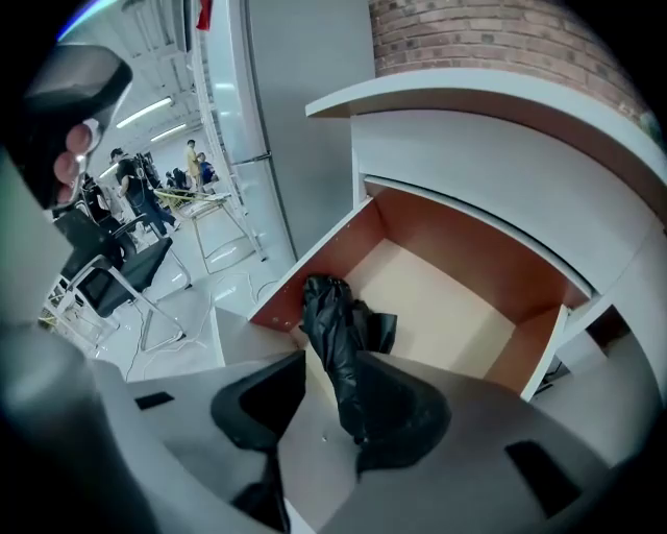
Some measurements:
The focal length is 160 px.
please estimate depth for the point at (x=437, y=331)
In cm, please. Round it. The camera is 19 cm from the point at (x=437, y=331).
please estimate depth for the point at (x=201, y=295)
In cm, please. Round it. The camera is 91 cm from the point at (x=201, y=295).
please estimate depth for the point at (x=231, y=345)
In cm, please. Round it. The camera is 15 cm from the point at (x=231, y=345).
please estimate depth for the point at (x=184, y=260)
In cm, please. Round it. The camera is 123 cm from the point at (x=184, y=260).
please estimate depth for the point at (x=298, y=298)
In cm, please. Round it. The camera is 25 cm from the point at (x=298, y=298).
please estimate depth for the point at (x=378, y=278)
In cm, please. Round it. The camera is 26 cm from the point at (x=378, y=278).
